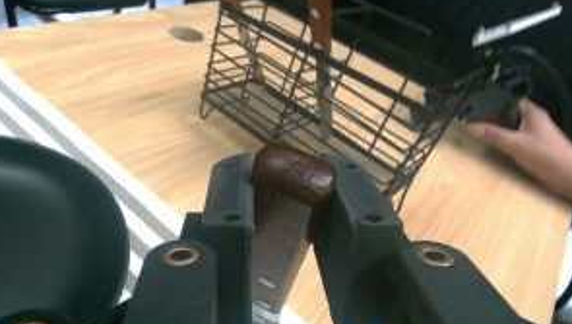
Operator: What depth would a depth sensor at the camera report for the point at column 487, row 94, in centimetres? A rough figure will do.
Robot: Approx. 51 centimetres.
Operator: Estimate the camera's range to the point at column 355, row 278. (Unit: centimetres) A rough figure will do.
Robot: Approx. 8 centimetres.
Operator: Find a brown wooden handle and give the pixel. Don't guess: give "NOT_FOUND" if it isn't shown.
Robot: column 284, row 198
